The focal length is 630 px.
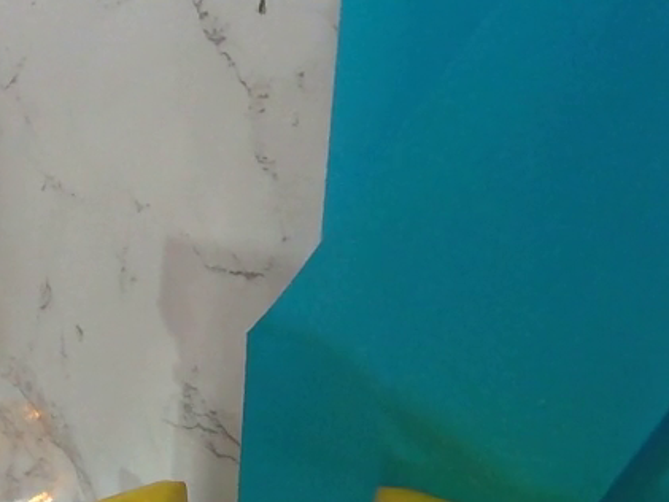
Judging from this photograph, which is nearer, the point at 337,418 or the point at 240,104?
the point at 337,418

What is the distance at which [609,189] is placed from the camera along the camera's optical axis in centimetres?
6.6

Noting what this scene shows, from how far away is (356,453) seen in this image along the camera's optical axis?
0.09 m

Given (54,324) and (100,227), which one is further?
(54,324)

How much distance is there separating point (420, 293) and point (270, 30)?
0.06 meters

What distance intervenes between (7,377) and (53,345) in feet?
0.19

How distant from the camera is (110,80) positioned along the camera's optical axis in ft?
0.50

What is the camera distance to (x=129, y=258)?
0.508 ft

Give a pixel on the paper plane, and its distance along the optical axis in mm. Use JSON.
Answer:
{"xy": [534, 207], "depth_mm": 71}

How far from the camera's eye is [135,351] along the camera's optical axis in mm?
158

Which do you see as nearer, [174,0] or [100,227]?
[174,0]

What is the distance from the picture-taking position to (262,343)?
0.10 metres

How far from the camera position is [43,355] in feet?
0.67

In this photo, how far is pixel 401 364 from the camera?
0.278ft

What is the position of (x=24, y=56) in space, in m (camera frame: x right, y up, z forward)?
(-0.097, 0.061, 0.189)

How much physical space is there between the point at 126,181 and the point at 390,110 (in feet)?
0.28

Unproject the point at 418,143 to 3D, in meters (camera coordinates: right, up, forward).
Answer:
(0.010, 0.013, 0.080)
